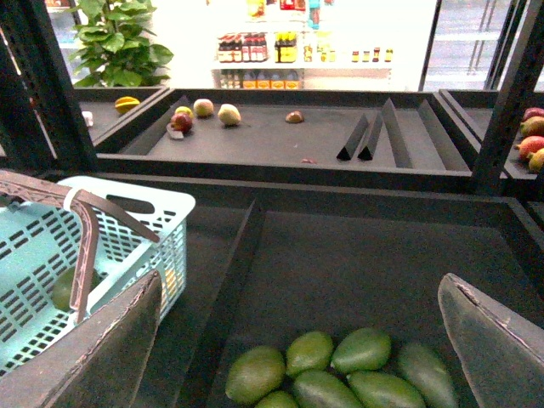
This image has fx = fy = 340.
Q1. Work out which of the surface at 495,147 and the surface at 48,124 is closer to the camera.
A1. surface at 495,147

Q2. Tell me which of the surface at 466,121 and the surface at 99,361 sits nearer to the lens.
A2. surface at 99,361

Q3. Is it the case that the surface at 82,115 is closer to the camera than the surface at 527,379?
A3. no

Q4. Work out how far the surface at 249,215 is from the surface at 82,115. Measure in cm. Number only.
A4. 57.7

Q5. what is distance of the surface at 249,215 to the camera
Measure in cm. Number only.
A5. 73.7

